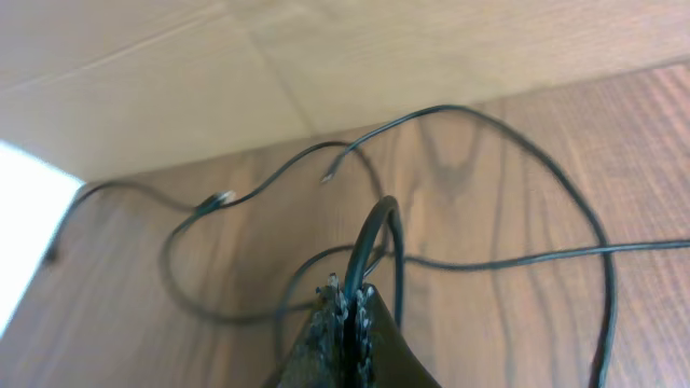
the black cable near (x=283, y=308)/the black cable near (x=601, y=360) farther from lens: black cable near (x=283, y=308)
